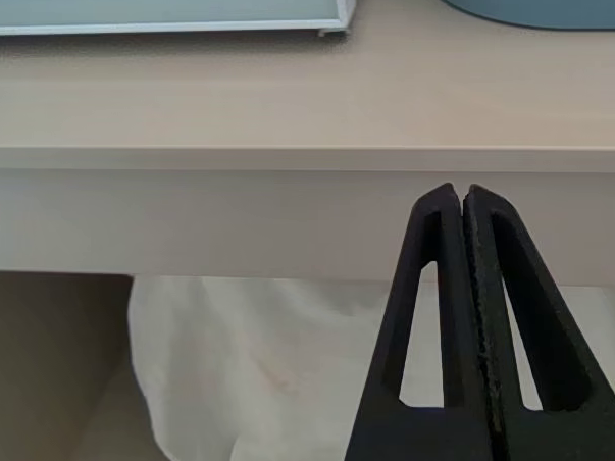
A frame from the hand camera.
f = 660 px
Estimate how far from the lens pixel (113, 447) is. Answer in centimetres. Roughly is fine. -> About 80 cm from the camera.
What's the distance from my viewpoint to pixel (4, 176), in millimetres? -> Somewhere near 392 mm.
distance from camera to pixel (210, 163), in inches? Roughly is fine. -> That's 14 in.
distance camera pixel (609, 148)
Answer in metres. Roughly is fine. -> 0.30 m, roughly.
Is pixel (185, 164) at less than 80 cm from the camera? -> yes
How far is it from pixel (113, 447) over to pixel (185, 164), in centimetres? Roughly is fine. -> I get 55 cm.
